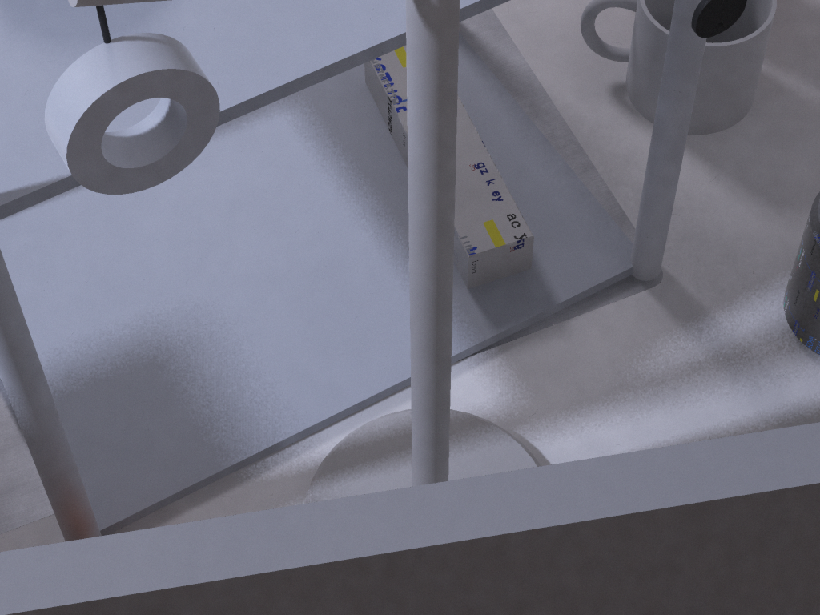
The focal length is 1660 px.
what is distance of the surface at (x=338, y=570) to the camera
[centimeters] Just the number. 48.4
what is distance of the surface at (x=239, y=307) to the camera
[centimeters] Just the number. 106.6
what is distance of the mug seen at (x=720, y=64) to the camera
[centimeters] Just the number. 109.8
what is distance of the surface at (x=597, y=52) to the camera
[centimeters] Just the number. 116.8
what is distance of the surface at (x=665, y=440) to the camera
[centimeters] Just the number. 101.9
what is distance of the surface at (x=508, y=269) to the camera
[centimeters] Just the number. 107.1
Quick one: depth of the surface at (x=516, y=387)? [centimeters] Just the number. 104.1
